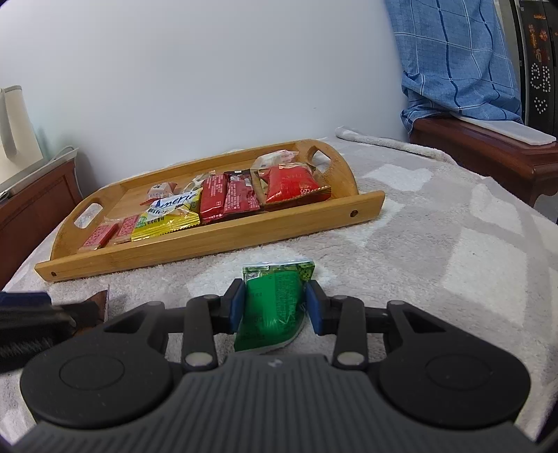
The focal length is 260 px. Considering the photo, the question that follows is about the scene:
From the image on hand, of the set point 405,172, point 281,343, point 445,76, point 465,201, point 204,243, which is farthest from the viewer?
point 445,76

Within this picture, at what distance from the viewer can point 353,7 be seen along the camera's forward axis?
480mm

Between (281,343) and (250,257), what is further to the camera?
(250,257)

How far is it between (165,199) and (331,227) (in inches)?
7.37

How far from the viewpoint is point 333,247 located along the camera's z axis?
209 mm

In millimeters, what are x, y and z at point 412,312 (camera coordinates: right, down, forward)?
(48, 32, 80)

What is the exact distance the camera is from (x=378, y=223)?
0.226m

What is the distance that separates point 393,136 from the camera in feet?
2.222

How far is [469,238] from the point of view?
0.191 metres

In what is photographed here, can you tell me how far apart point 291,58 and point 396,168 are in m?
0.416

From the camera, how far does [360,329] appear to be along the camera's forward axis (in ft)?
0.237

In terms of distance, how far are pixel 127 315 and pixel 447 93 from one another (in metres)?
0.717

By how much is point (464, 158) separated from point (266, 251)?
465mm

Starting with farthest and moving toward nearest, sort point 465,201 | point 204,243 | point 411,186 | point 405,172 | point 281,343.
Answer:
point 405,172, point 411,186, point 465,201, point 204,243, point 281,343

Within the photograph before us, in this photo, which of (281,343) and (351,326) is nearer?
(351,326)

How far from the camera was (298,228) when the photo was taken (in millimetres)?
221

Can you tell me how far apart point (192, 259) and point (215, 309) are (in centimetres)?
13.5

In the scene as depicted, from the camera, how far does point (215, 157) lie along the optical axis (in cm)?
42.3

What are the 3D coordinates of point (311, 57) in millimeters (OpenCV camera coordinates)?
(87, -418, 559)

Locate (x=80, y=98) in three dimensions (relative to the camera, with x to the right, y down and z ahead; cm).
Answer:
(-56.9, -36.0, 52.8)

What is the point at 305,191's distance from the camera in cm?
22.7

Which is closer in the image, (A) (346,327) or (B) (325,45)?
(A) (346,327)

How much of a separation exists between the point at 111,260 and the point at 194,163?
0.252 metres
